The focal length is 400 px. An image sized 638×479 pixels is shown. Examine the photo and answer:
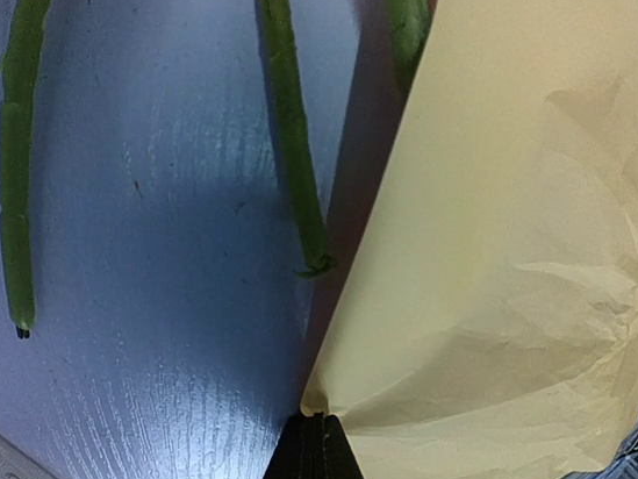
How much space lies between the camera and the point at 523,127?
0.077m

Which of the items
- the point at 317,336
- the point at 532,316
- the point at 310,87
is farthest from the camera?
the point at 532,316

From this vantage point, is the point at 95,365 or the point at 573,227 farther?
the point at 573,227

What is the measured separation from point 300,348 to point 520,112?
0.231 feet

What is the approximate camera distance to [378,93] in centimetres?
6.5

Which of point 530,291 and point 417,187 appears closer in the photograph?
point 417,187

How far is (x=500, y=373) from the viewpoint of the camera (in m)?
0.111

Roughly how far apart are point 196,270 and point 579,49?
0.100m

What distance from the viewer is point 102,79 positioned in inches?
1.95

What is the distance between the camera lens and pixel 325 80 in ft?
0.203

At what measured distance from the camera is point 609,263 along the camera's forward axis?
0.109 m

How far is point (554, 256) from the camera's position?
0.099 metres

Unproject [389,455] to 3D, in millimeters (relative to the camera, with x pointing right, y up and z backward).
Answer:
(22, -69, -112)

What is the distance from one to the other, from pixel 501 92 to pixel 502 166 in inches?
0.65

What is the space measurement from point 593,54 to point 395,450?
127 mm

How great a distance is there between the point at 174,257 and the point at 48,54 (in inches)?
1.57

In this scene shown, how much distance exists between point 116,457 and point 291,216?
0.252 ft

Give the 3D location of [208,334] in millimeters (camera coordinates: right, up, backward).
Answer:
(-22, -19, -75)

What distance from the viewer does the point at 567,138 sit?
0.274 feet

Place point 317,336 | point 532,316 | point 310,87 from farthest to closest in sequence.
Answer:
1. point 532,316
2. point 317,336
3. point 310,87

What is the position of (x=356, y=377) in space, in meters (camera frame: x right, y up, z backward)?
(0.009, -0.033, -0.092)

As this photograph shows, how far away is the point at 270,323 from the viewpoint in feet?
0.257
